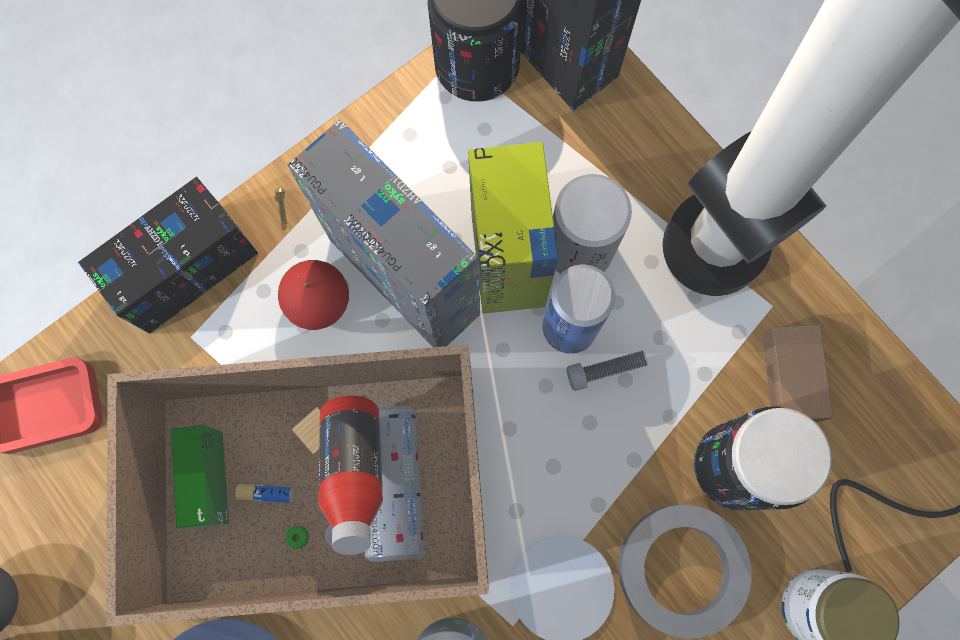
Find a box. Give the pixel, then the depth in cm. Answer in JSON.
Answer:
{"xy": [512, 226], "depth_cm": 72.7}

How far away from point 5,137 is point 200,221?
116.5cm

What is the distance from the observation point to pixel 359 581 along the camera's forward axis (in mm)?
829

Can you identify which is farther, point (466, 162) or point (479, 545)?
point (466, 162)

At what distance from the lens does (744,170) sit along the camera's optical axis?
66.0 centimetres

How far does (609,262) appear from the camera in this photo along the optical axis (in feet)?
2.824

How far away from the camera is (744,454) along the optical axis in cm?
71.5

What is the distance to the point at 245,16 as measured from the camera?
1797 millimetres

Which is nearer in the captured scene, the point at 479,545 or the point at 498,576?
the point at 479,545

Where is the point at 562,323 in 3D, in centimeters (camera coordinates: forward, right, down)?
(76.4, 6.9, 0.3)

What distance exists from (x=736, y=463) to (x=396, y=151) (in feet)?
1.485

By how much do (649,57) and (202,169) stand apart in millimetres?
888

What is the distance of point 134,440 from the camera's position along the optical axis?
0.781 metres

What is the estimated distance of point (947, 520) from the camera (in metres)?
0.840

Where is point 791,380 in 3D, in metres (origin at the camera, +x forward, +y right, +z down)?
(0.835, 0.286, 0.056)

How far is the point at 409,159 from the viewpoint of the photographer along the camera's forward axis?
3.017 feet

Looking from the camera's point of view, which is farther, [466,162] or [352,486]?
[466,162]

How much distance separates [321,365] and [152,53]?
127.6 cm

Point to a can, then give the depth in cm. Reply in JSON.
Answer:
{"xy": [590, 221], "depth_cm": 77.6}
